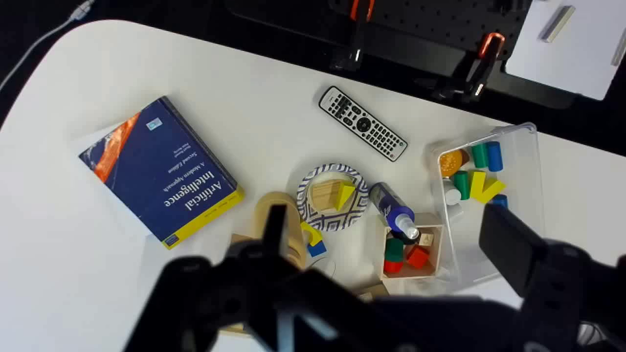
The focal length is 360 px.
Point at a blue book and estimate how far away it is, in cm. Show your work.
Pixel: (159, 171)
Endpoints: (121, 125), (204, 225)
Span in the image = sqrt((204 - 121)**2 + (225 - 125)**2) = 130 px
True span ~ 24.1 cm
Depth = focal length * true span / span in the image = 360 * 24.1 / 130 = 66.7 cm
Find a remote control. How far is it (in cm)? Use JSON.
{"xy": [363, 123], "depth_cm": 72.1}
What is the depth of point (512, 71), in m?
0.590
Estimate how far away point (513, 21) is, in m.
0.575
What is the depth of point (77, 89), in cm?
64.5
